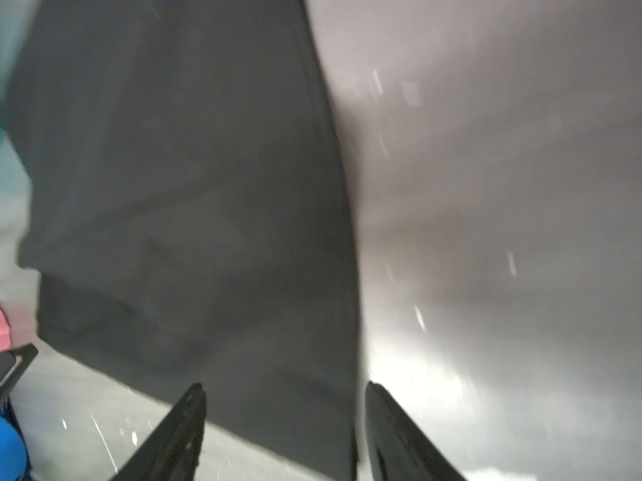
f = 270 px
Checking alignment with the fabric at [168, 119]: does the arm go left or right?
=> left
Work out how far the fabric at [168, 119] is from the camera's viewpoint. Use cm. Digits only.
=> 20.3
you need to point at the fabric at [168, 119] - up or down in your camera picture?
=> up
